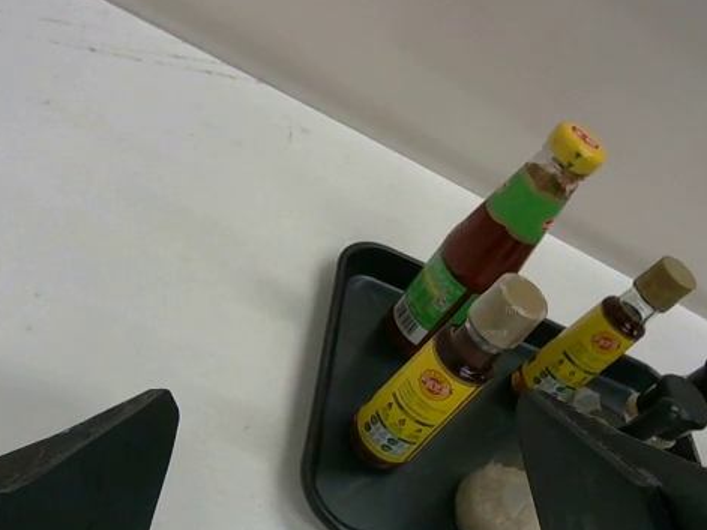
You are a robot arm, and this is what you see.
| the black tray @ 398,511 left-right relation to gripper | Right. |
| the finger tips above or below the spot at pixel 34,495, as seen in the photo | Above. |
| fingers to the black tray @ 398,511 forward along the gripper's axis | 62 millimetres. |
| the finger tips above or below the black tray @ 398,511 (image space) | Above. |
